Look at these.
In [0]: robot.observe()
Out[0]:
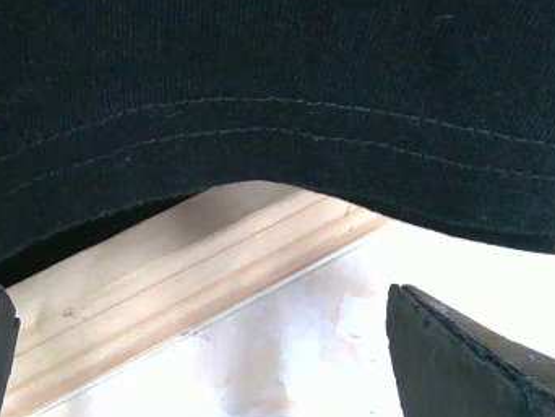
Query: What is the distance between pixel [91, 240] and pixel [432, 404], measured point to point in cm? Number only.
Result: 10.5
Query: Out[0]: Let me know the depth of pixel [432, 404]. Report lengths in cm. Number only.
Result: 12.2
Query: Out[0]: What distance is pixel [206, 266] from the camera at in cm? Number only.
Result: 20.3
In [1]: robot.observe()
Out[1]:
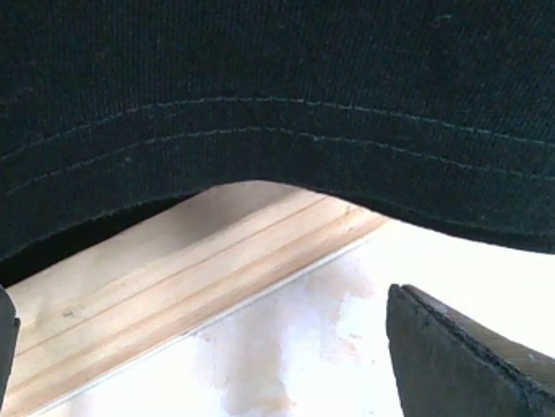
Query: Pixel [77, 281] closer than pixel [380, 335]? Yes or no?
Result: Yes.
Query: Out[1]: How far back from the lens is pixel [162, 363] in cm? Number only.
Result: 22.1
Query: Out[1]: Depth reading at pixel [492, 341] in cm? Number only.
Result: 10.9
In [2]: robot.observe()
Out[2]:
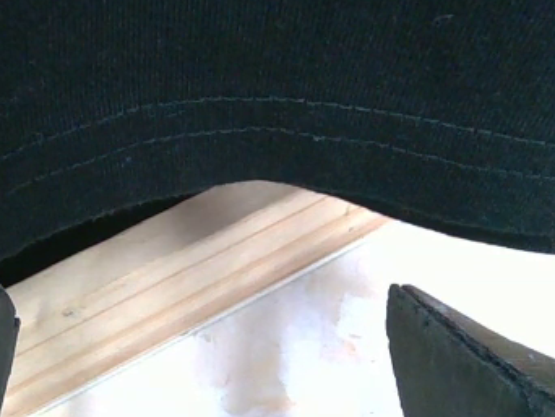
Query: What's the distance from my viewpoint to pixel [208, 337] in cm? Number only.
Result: 22.7
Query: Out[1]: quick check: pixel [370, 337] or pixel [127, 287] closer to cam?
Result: pixel [127, 287]
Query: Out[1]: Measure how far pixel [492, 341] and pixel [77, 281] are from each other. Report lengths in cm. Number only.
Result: 11.5
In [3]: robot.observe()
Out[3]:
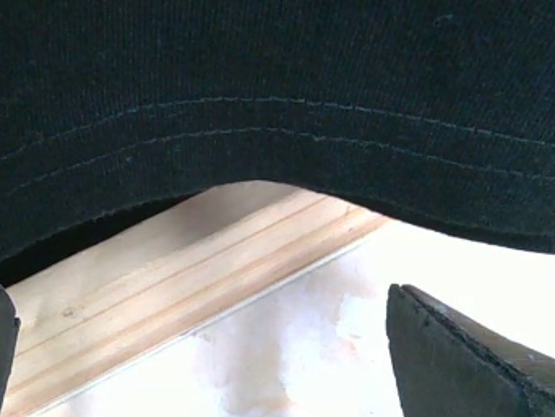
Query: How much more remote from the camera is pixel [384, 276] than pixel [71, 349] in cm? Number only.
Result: 4.8
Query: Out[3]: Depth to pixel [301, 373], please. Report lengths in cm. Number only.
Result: 21.9
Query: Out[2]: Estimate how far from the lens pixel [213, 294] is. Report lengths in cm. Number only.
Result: 21.7
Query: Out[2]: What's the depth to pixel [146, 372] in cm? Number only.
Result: 21.9
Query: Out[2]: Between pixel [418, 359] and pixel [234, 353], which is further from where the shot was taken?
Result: pixel [234, 353]
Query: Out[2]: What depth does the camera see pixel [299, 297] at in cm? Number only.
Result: 23.6
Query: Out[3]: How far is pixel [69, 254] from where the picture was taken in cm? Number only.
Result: 17.8
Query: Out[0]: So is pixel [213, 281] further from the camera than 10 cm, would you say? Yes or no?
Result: Yes.
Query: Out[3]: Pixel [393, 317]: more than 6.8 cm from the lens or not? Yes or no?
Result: Yes.
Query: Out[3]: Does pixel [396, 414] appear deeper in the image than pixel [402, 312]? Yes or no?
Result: Yes.
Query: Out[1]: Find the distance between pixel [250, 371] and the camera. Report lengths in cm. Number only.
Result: 22.0
